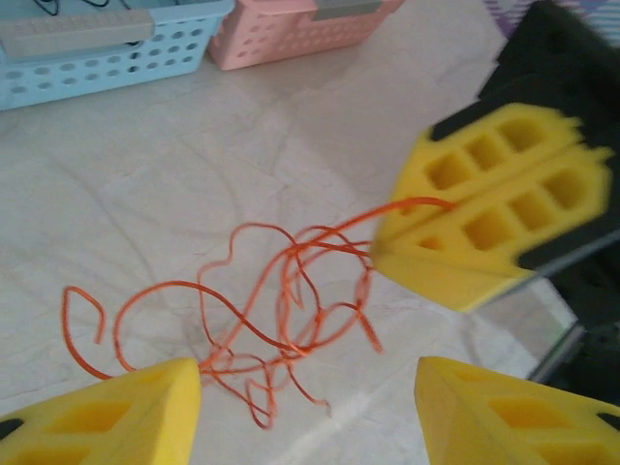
The range from the camera to pixel (367, 413) is 30 centimeters.
When pixel (565, 77) and pixel (240, 189) are compared by distance to the camera, the closer is pixel (565, 77).
Depth-wise, of pixel (606, 338) and pixel (433, 182), the nearer is pixel (433, 182).
Relative to the camera, pixel (478, 108) sits at a depth of 11 centimeters.
Looking through the camera, pixel (452, 431) is about 7 centimeters away.
The distance of pixel (606, 338) from pixel (240, 189) is about 45 centimeters.
Taking depth into account, pixel (565, 77) and pixel (433, 182) are 5 centimeters apart.
